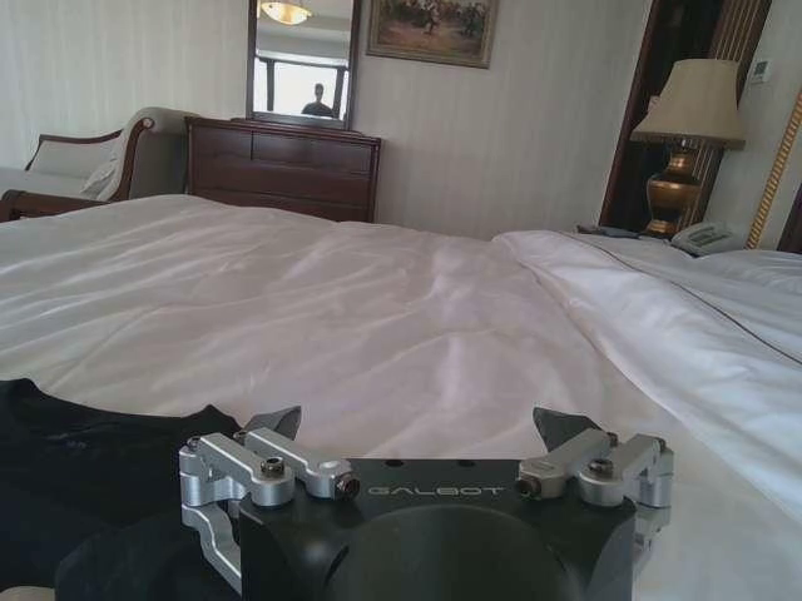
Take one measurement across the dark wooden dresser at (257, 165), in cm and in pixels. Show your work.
Actual size ≈ 112.2 cm
Edge pixels: (189, 158), (376, 179)
Apparent size = √((376 − 189)² + (179 − 158)²) = 188 px
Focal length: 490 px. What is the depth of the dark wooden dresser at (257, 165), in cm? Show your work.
Distance = focal length × actual size ÷ apparent size = 490 × 112.2 ÷ 188 = 292.4 cm
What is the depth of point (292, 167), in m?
2.914
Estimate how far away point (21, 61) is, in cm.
319.9
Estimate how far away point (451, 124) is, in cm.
327.5
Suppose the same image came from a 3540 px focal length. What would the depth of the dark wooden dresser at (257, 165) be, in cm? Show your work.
Distance = focal length × actual size ÷ apparent size = 3540 × 112.2 ÷ 188 = 2112.7 cm
